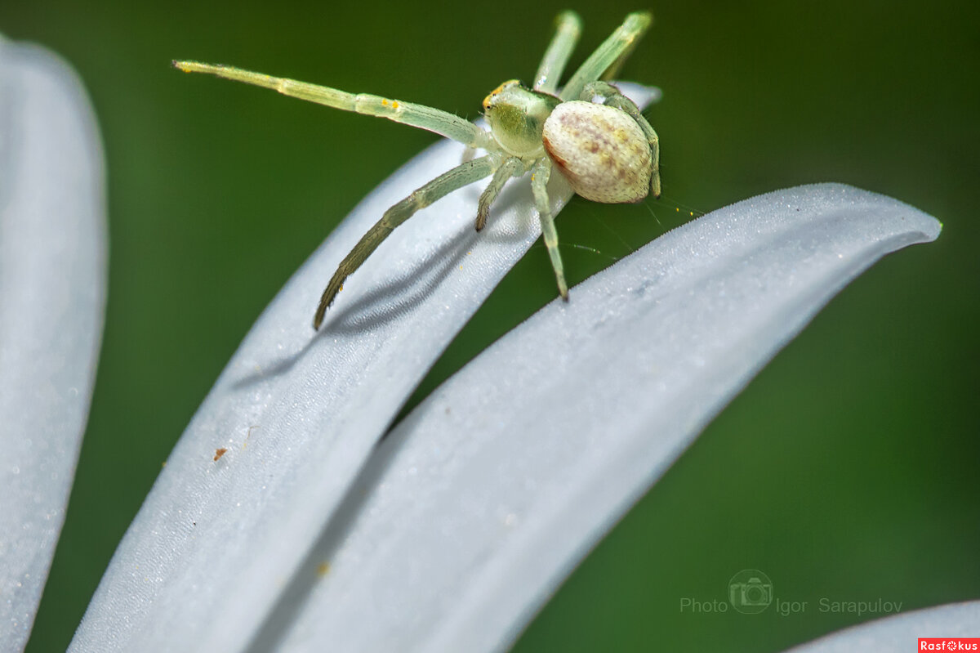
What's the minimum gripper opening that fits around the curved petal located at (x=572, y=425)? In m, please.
about 0.006 metres
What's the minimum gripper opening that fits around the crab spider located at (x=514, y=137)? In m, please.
about 0.010 metres
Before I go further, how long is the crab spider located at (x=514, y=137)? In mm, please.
about 17 millimetres
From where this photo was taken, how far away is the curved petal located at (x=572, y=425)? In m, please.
about 0.037 metres
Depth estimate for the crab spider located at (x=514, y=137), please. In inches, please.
about 2.0 inches
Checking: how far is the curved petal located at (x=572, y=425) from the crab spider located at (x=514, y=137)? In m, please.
about 0.016 metres
